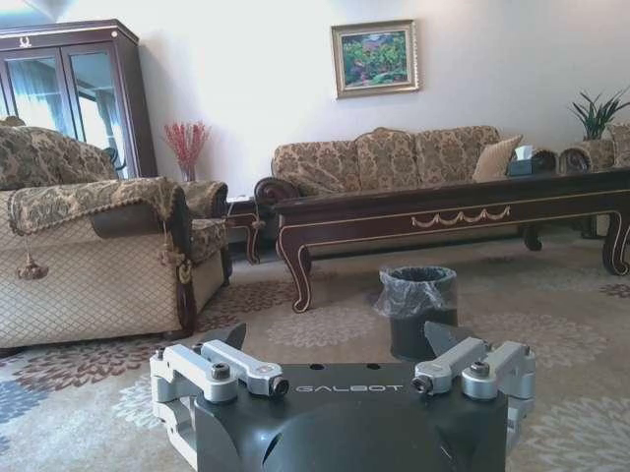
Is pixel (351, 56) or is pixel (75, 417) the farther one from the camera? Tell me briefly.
Pixel (351, 56) is the more distant one.
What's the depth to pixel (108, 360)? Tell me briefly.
Looks like 1.46 meters.
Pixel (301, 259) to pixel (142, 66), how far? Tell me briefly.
Estimated: 2.93 meters.
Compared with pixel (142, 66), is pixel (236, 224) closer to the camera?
yes
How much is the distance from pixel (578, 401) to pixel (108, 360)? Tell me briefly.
Close to 1.52 meters.
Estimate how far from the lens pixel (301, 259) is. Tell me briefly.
The depth is 1.76 meters.
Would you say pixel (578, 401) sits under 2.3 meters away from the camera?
yes
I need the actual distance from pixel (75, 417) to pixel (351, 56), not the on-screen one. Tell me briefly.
They're about 3.51 meters apart.
